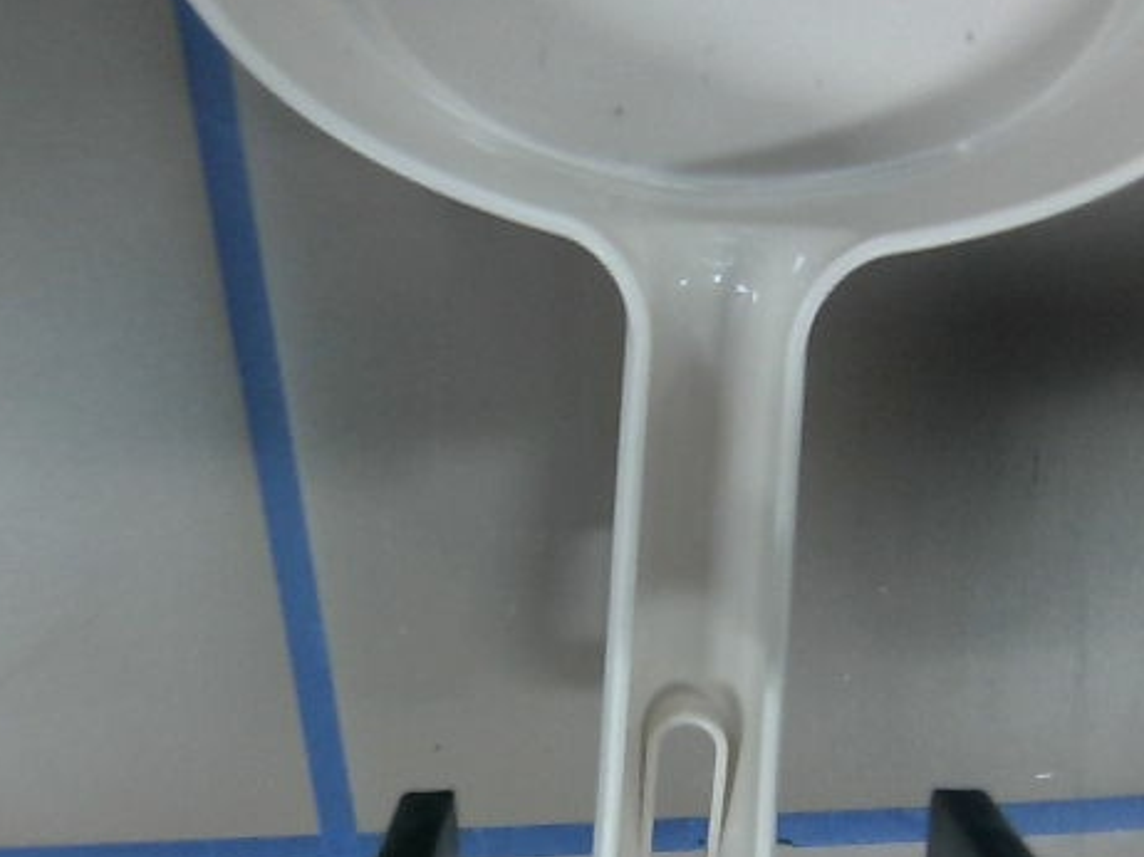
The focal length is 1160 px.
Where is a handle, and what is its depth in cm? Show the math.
Pixel: (724, 305)
Edge pixels: (609, 616), (785, 620)
Size in pixels = sqrt((785 - 609)**2 + (620 - 616)**2) = 176 px
Physical size ~ 3.1 cm
Depth = focal length * physical size / size in pixels = 1160 * 3.1 / 176 = 20.4 cm
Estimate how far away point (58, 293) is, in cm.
26.2
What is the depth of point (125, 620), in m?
0.285
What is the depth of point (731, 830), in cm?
20.4
